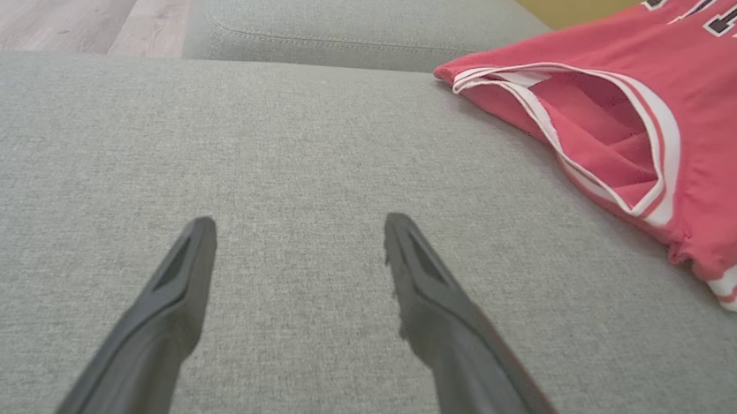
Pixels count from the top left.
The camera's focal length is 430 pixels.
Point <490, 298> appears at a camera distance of 8.0 in.
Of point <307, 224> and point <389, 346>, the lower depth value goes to point <389, 346>.
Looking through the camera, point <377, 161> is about 10.3 in away.
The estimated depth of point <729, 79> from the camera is 10.6 in.
